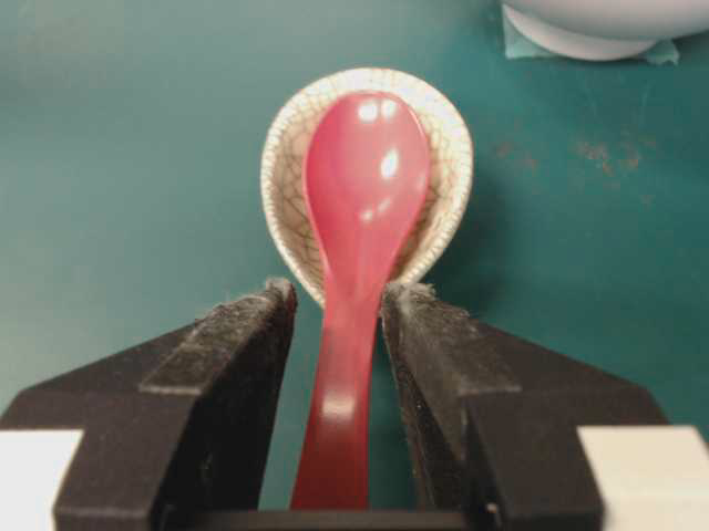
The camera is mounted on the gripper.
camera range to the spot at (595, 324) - 21.5 centimeters
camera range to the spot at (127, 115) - 26.5 centimeters
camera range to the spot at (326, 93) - 23.1 centimeters
